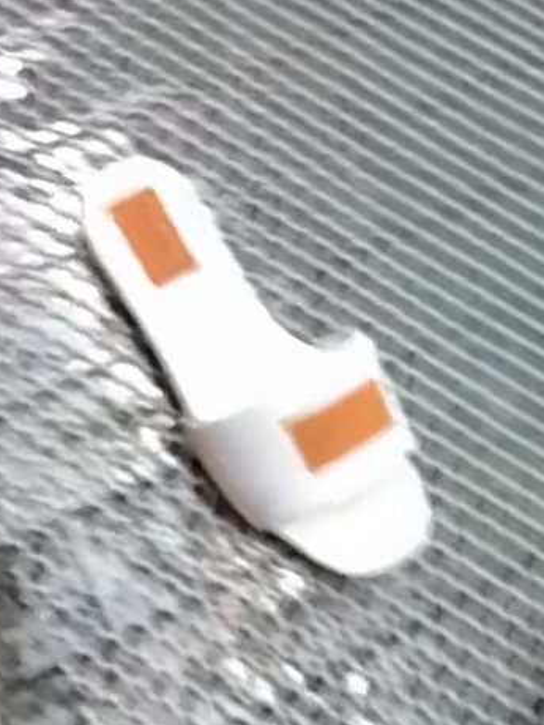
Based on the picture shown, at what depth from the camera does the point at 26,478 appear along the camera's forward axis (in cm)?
54.8

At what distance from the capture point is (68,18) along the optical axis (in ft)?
2.112

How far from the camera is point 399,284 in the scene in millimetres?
628

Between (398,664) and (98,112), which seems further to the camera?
(98,112)

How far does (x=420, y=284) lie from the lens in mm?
632

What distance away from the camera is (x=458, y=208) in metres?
0.651

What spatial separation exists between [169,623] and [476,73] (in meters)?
0.388

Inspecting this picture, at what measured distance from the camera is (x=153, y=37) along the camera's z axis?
0.648m

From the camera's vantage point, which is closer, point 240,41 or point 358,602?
point 358,602

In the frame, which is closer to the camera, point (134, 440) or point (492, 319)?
point (134, 440)

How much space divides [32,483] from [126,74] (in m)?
0.251

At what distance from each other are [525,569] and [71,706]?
254 mm

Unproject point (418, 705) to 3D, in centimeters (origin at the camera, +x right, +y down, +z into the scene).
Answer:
(7.6, 17.8, 55.3)

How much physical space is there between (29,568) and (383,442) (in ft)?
0.624

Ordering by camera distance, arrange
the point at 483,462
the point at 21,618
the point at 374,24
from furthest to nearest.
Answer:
the point at 374,24, the point at 483,462, the point at 21,618

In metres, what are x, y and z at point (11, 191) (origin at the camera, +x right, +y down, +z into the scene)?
(-0.146, -0.095, 0.598)

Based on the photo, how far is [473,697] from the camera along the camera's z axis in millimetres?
560

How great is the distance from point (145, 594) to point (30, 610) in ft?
0.192

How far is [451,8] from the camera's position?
69.7cm

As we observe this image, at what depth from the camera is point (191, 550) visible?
55.1 centimetres

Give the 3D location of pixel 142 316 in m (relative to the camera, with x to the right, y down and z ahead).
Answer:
(-0.070, -0.025, 0.577)

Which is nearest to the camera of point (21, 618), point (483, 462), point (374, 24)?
point (21, 618)

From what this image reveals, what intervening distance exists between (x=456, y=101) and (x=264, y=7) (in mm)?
131
